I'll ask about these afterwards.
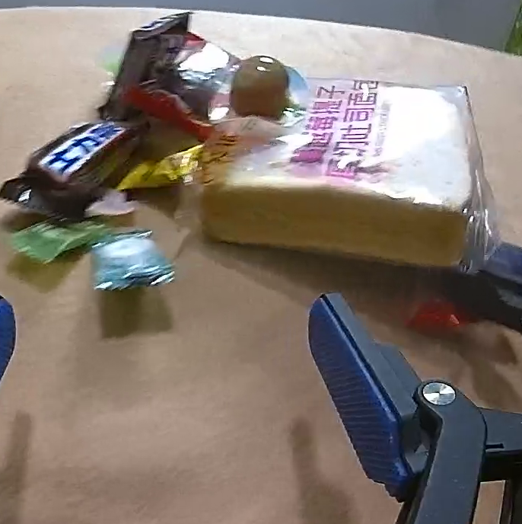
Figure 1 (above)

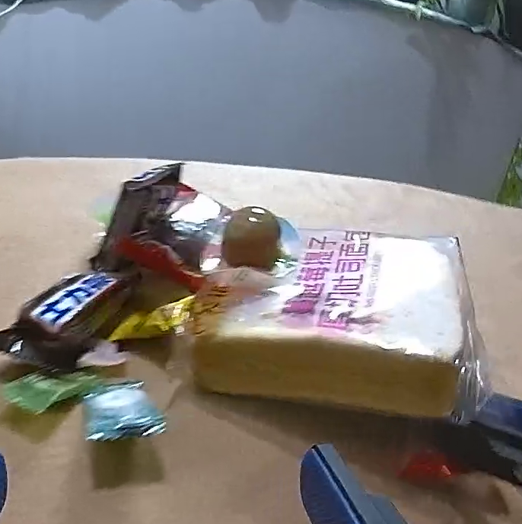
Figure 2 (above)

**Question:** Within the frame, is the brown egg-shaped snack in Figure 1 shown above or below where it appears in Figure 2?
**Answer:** Above.

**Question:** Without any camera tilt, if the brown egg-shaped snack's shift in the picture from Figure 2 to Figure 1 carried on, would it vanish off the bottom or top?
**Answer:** Top.

